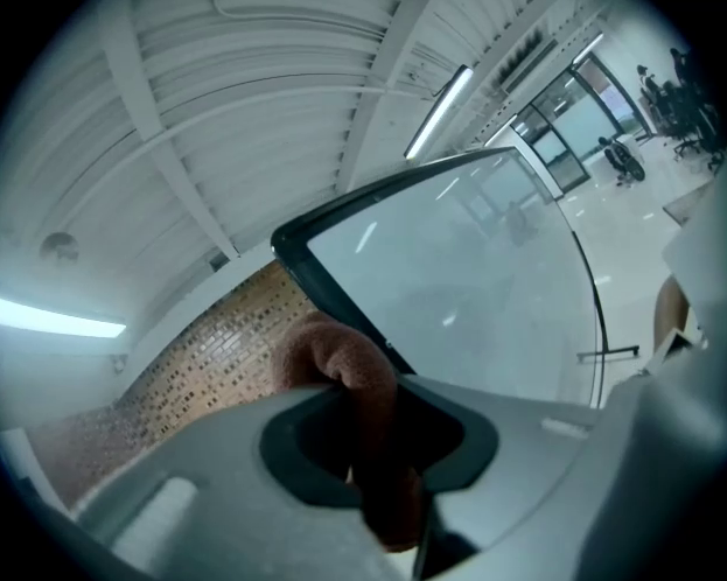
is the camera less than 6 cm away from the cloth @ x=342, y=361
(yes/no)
no
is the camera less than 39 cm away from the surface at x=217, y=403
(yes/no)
no
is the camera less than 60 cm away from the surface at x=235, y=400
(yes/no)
no
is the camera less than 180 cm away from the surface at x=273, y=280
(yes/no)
yes
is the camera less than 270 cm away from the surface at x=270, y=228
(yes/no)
yes
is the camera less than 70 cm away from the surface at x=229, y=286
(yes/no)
no
